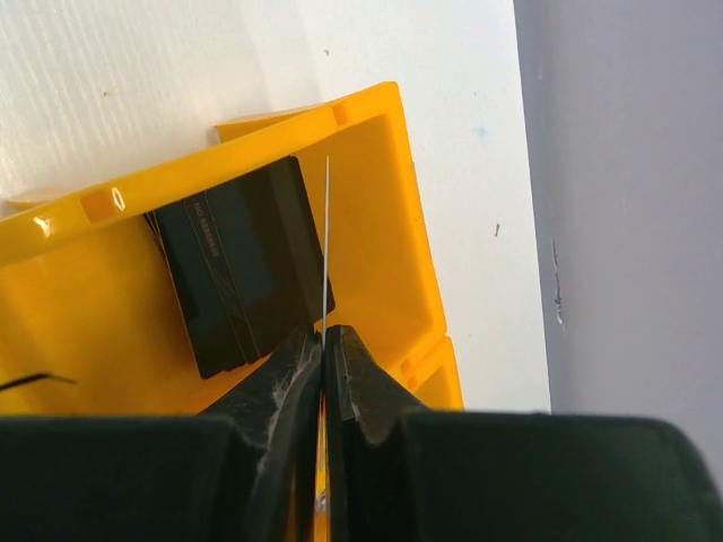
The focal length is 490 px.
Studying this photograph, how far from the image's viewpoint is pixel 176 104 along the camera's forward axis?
20.5 centimetres

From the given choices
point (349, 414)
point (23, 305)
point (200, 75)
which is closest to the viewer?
point (349, 414)

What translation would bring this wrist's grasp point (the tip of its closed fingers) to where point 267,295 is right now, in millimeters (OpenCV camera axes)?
(-33, -6, 80)

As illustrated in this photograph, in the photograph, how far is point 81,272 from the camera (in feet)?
0.59

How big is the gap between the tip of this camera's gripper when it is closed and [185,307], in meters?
0.08

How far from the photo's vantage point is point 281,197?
0.23 meters

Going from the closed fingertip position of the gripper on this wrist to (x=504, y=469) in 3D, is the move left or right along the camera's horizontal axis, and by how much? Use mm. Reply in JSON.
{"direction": "right", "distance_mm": 21}

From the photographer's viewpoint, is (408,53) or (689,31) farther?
(689,31)

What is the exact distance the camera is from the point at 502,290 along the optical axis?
444mm

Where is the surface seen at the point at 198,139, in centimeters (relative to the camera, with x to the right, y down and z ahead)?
(-7.3, -5.9, 21.4)

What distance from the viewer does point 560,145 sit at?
47.0 centimetres

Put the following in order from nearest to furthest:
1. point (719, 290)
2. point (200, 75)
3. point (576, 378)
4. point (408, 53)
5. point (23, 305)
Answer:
point (23, 305), point (200, 75), point (408, 53), point (719, 290), point (576, 378)

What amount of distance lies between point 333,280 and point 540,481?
0.23 metres

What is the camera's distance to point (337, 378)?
93mm

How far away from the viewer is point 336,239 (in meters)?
0.24

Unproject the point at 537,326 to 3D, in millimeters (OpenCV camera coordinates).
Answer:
(179, 57, 510)

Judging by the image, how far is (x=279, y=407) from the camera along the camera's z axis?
0.08 meters

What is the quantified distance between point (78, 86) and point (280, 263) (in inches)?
4.35

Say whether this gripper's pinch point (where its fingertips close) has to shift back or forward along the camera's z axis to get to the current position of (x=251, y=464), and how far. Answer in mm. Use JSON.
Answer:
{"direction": "back", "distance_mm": 109}

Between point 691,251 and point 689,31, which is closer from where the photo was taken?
point 689,31

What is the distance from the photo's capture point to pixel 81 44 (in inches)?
6.89

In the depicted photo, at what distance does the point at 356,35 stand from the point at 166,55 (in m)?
0.12

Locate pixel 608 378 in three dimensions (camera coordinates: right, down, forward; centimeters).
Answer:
(26.5, 11.6, 54.0)

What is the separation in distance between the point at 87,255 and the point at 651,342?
502 millimetres

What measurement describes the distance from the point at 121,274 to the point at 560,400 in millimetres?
525

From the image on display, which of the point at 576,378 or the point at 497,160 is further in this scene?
the point at 576,378

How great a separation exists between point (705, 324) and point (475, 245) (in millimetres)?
231
